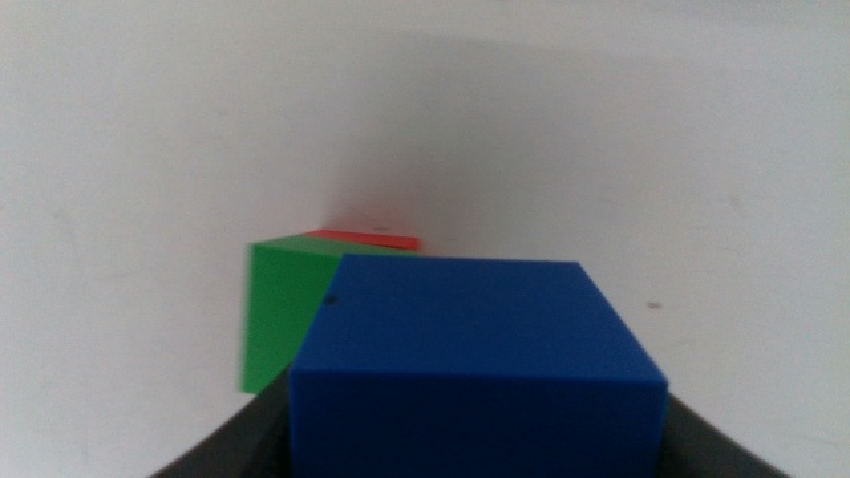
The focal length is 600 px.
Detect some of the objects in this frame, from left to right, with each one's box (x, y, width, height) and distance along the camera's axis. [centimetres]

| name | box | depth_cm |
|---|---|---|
| green block | [242, 235, 171, 158] | 17.5 |
| red block | [304, 230, 117, 21] | 28.5 |

